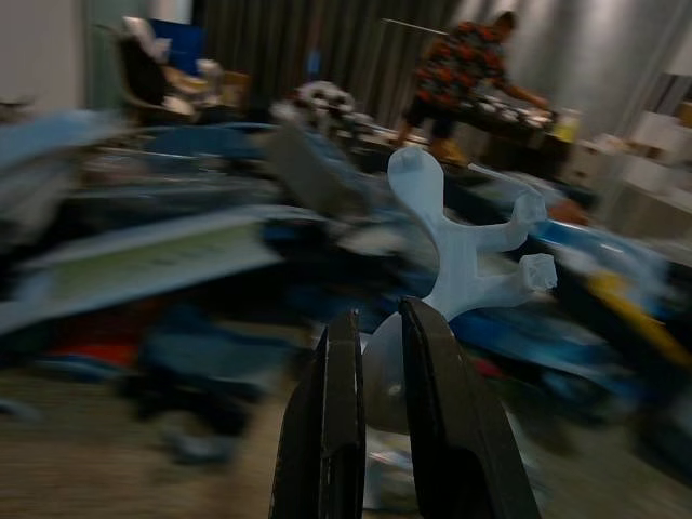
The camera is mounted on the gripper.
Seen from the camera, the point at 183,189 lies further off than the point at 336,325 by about 246mm.
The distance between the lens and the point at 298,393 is 78mm.
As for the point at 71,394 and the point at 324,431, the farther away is the point at 71,394.
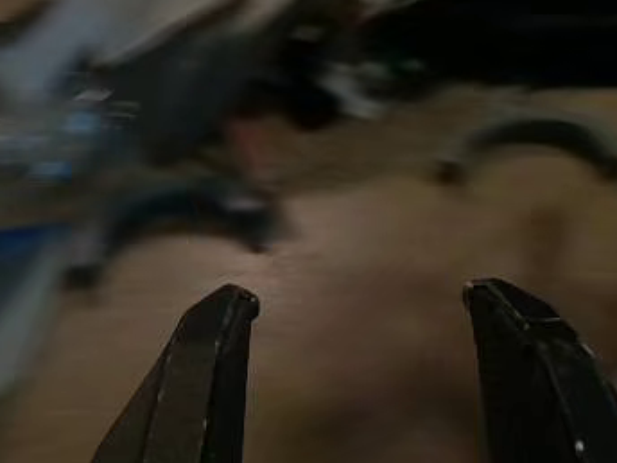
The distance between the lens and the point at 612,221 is 250mm.
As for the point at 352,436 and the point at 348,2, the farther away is the point at 348,2.
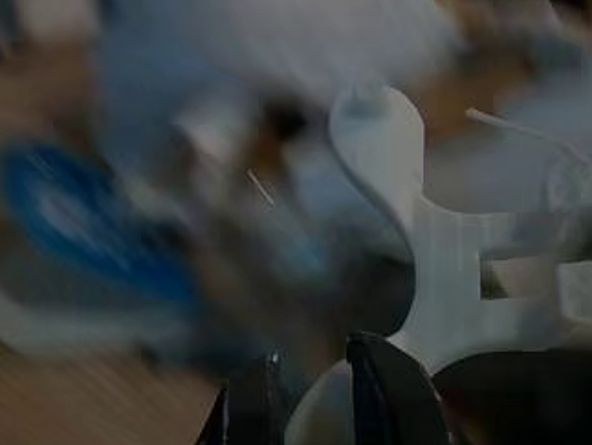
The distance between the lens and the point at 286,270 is 255mm.
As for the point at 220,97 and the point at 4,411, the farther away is the point at 220,97.
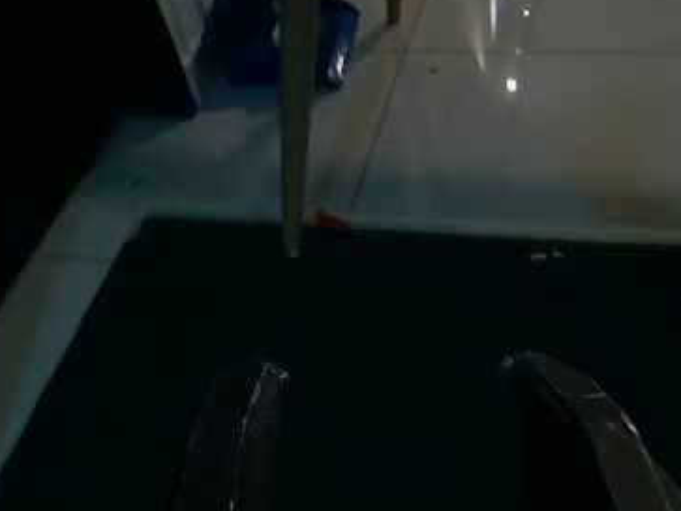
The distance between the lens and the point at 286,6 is 939mm.
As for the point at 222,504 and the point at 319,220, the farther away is the point at 319,220.
